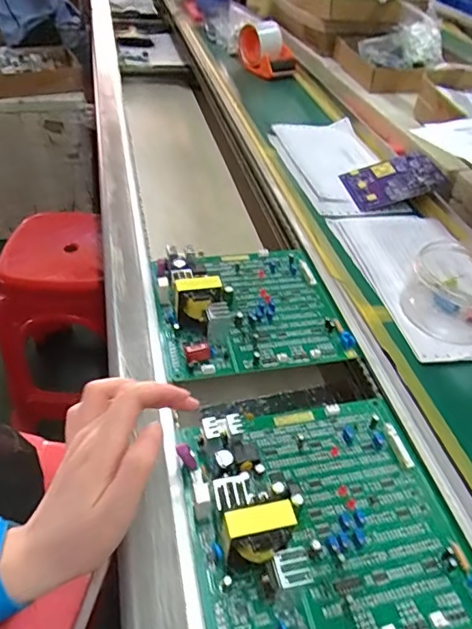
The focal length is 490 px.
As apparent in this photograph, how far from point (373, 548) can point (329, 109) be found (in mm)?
924

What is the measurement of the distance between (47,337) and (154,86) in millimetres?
719

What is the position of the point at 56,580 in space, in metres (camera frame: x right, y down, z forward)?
(-0.101, 0.150, 0.275)

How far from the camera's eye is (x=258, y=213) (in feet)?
2.461

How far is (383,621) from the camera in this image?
1.004 feet

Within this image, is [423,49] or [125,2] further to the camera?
[125,2]

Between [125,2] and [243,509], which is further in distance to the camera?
[125,2]

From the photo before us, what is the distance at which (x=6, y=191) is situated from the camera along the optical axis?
165.4cm

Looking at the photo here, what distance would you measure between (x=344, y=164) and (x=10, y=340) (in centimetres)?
77.0

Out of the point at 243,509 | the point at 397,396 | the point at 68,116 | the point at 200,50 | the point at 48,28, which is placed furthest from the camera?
the point at 48,28

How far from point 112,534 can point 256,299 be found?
0.295m

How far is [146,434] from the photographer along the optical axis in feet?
0.939

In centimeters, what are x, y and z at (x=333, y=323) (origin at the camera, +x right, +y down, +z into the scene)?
(9.7, 0.9, 48.8)

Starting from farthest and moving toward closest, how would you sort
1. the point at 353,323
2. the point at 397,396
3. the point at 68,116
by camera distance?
the point at 68,116
the point at 353,323
the point at 397,396

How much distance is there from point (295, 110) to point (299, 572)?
0.963 metres

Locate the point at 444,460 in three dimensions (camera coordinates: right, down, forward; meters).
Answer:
(0.161, 0.112, 0.376)

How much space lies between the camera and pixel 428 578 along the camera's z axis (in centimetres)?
32.6

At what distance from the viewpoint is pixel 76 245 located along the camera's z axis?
106.0 cm

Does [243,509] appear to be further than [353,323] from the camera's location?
No

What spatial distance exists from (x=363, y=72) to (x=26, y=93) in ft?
3.643

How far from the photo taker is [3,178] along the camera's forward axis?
1.619 meters

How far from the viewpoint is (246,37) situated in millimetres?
1054

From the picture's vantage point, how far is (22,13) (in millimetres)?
1609
